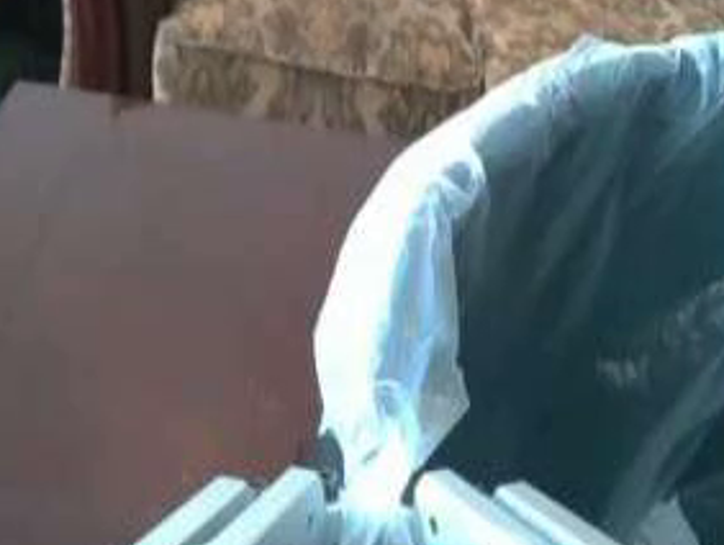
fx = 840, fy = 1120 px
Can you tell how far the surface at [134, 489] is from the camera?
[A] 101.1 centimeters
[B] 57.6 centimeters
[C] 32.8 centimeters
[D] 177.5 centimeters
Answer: [B] 57.6 centimeters
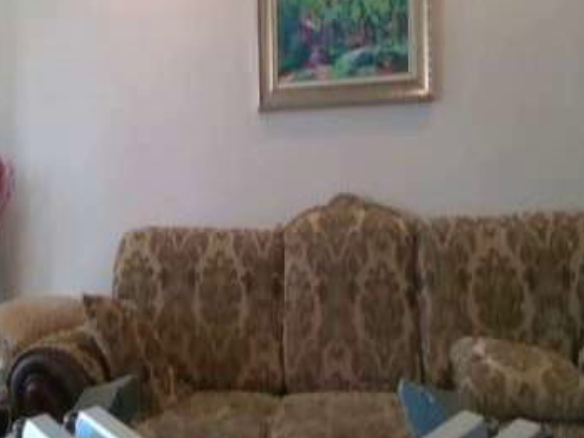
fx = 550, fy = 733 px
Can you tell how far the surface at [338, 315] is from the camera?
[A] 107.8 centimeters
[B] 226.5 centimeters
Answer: [B] 226.5 centimeters
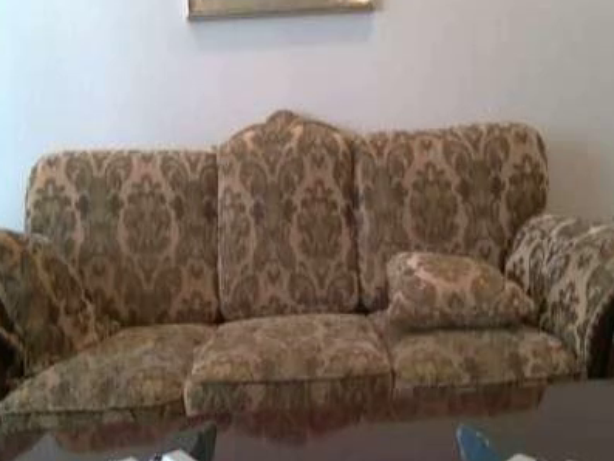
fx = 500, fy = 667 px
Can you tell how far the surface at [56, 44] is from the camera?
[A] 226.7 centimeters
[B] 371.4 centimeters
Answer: [A] 226.7 centimeters
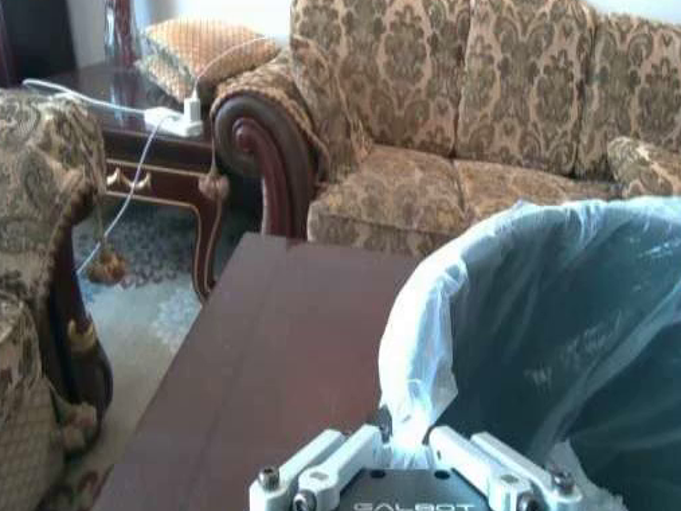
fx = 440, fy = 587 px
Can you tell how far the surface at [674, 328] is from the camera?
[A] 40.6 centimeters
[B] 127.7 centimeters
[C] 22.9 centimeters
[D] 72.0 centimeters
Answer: [C] 22.9 centimeters
